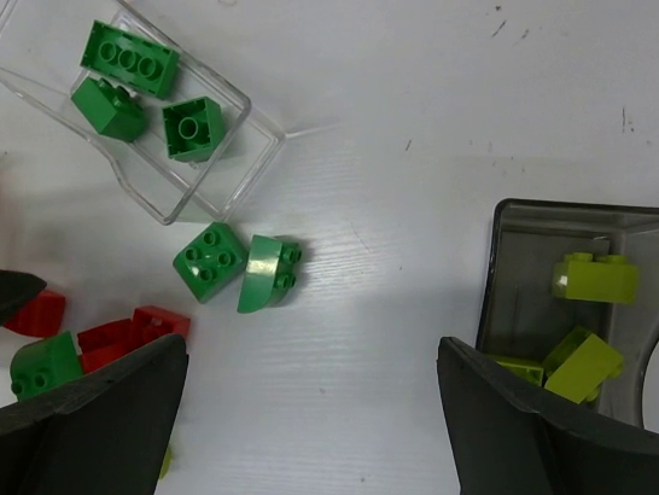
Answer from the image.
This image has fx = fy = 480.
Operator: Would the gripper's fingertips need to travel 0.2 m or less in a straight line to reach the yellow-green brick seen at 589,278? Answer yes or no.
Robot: yes
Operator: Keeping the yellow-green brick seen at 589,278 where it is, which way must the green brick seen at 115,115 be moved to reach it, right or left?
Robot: right
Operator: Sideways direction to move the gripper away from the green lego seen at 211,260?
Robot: right
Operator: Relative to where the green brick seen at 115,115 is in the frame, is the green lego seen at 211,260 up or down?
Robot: down
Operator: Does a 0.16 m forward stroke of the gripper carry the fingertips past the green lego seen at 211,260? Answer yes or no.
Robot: yes
